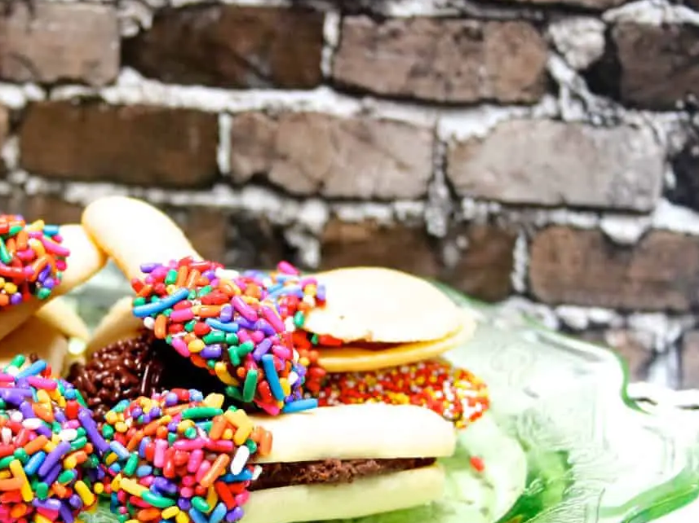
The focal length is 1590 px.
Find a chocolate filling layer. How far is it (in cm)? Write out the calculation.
Pixel: (333, 471)
Edges: (251, 484), (434, 460)
Size in the image = √((434 − 251)² + (484 − 460)²) = 185 px
Real size ≈ 3.5 cm
Depth = focal length × real size / size in the image = 1590 × 3.5 / 185 = 30.1 cm
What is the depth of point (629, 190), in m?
0.421
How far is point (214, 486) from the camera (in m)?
0.283
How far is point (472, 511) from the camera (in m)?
0.323
